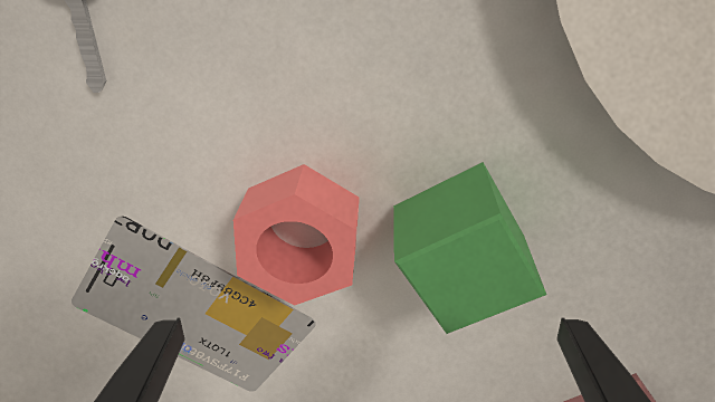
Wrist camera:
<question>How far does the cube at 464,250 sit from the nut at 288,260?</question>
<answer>About 6.5 cm.</answer>
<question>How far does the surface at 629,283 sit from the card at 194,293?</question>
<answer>About 16.5 cm.</answer>
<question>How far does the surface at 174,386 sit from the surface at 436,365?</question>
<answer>About 11.8 cm.</answer>
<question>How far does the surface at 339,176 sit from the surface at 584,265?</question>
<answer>About 9.5 cm.</answer>
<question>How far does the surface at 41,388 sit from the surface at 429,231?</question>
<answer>About 20.3 cm.</answer>
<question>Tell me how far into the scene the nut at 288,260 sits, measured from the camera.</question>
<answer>About 18.4 cm.</answer>
